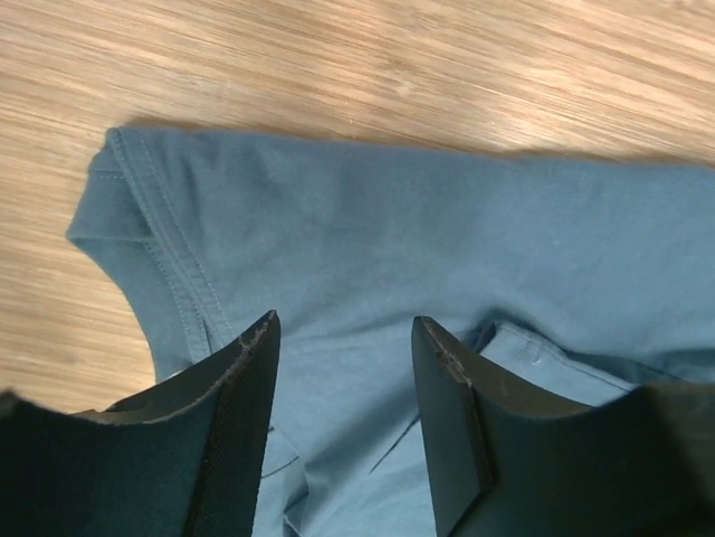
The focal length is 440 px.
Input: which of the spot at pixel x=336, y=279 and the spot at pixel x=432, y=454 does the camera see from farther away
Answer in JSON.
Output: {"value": "spot at pixel x=336, y=279"}
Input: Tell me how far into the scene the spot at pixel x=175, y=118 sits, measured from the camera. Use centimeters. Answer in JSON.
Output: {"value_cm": 16.1}
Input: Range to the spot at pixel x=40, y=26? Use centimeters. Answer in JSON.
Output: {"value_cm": 14.7}
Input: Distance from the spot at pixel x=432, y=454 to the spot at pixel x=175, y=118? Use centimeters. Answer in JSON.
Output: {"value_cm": 14.4}
